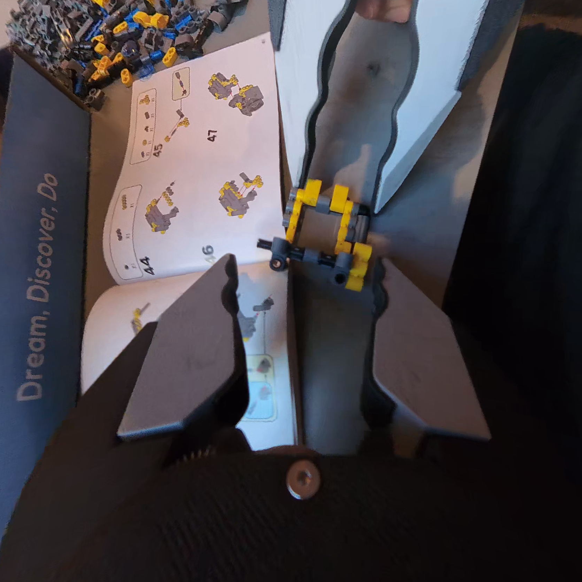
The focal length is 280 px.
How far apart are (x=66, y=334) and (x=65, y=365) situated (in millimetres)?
20

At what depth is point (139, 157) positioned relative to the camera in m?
0.219

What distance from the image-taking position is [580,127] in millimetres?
117

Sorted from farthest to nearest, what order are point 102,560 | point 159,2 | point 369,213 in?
point 159,2 > point 369,213 > point 102,560

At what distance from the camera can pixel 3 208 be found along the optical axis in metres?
0.174

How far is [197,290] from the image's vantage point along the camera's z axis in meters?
0.107

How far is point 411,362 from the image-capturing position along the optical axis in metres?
0.076

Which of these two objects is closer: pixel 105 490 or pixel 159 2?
pixel 105 490

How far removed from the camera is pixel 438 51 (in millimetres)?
104

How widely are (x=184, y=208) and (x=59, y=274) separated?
9.7 cm

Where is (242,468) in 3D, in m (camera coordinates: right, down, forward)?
(-0.008, 0.032, 0.053)

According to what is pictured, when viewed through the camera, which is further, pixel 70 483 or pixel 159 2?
pixel 159 2

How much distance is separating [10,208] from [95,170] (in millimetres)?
77

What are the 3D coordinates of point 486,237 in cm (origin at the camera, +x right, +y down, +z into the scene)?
(11.0, -3.0, 15.0)

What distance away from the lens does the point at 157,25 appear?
0.240 m

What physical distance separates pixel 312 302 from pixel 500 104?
0.571ft

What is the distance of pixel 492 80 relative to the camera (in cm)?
15.2

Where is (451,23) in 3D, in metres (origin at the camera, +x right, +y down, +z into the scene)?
(0.061, -0.100, 0.099)

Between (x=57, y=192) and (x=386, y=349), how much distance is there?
247 millimetres

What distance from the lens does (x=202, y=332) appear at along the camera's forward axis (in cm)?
8.9

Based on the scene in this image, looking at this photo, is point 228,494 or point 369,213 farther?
point 369,213

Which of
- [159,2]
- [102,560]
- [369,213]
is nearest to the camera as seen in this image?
[102,560]

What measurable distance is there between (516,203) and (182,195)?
19.6 cm
